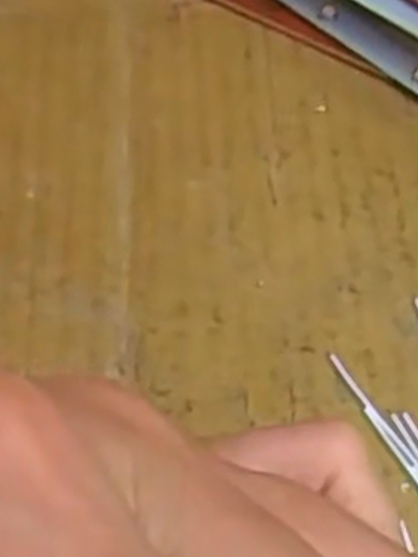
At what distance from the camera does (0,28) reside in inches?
11.35

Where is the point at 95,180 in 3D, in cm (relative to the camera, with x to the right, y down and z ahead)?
(-2.6, -2.2, 25.2)

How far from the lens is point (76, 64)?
277 mm

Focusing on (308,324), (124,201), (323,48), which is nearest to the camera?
(308,324)

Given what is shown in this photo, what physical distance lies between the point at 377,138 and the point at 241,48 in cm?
4.6

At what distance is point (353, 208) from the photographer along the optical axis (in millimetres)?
242

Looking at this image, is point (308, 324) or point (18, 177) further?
point (18, 177)

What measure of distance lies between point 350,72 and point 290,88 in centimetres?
1.7

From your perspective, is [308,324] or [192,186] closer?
[308,324]

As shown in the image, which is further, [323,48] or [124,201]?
[323,48]

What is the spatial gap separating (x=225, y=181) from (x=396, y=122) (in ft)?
0.150

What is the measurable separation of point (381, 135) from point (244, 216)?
1.67 inches

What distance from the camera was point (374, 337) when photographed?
0.219m

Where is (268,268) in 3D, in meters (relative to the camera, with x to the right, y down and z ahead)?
(0.013, -0.002, 0.231)

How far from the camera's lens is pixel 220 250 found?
236mm

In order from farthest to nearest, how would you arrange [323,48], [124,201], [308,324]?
1. [323,48]
2. [124,201]
3. [308,324]

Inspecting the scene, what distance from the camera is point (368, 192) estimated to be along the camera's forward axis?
245mm

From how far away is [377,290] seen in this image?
0.227 m

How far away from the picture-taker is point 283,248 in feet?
0.769

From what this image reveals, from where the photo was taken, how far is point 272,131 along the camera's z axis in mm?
258

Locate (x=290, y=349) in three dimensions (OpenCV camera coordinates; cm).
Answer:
(1.7, 1.5, 21.8)

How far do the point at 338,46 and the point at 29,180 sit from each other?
0.087 meters
